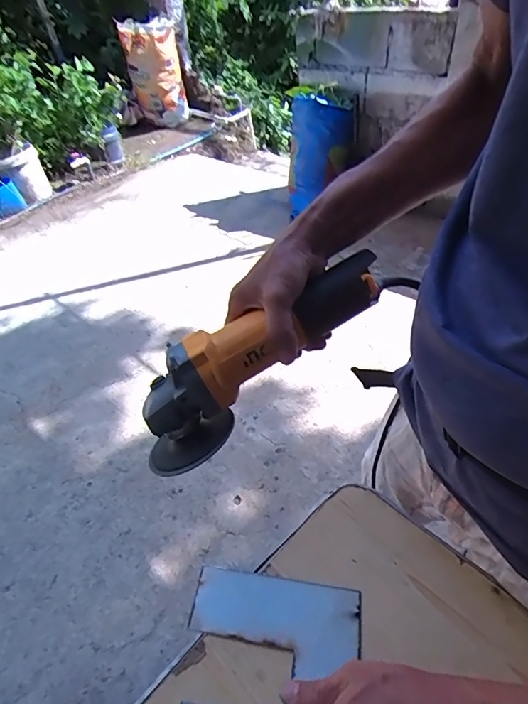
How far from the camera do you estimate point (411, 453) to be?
1.681 ft

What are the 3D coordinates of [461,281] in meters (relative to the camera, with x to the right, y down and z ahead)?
(0.141, -0.050, 0.295)

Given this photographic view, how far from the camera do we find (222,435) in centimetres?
39.9

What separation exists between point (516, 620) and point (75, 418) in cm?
149.8

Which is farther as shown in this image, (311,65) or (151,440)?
(311,65)

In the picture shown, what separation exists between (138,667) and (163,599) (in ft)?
0.479

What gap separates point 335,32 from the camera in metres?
2.120

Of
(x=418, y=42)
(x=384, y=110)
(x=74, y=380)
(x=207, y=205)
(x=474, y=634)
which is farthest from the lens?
(x=207, y=205)

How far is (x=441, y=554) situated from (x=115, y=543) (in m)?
1.064

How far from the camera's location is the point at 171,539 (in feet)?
3.961

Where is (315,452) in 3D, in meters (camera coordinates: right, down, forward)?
(0.168, 0.322, 1.348)

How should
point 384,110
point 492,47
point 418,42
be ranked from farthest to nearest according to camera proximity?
point 384,110, point 418,42, point 492,47

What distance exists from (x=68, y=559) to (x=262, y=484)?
0.596 m

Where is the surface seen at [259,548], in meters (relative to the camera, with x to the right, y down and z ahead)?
(-0.013, 0.539, 1.155)

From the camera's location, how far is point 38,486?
1.393 metres

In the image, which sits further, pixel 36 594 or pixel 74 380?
pixel 74 380

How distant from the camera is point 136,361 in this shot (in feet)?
5.698

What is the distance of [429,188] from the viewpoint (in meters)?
0.390

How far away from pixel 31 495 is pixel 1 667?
471mm

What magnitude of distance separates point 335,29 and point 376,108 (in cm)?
44.0

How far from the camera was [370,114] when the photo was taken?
219.9cm

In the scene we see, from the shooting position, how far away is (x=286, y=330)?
37.0 cm

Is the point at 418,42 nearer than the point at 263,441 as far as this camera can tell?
No
